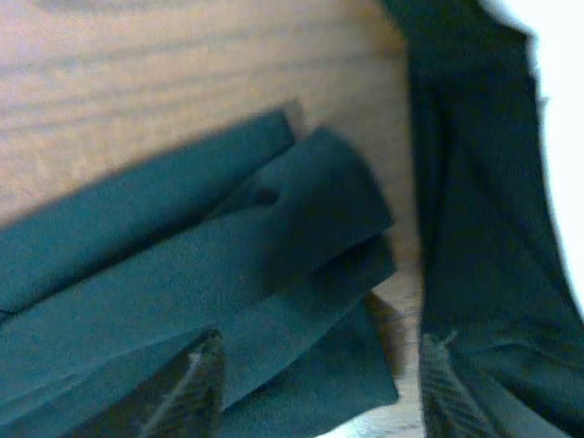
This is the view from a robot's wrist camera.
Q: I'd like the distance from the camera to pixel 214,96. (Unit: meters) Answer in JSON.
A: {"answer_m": 0.172}
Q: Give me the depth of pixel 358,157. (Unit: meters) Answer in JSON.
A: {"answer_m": 0.155}
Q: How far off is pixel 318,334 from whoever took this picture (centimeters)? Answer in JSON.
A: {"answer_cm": 15.1}
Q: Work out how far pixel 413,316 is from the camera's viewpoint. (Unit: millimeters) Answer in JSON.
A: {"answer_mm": 150}
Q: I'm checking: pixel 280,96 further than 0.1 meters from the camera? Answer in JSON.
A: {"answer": true}
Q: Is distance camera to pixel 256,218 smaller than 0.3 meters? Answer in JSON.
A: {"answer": true}
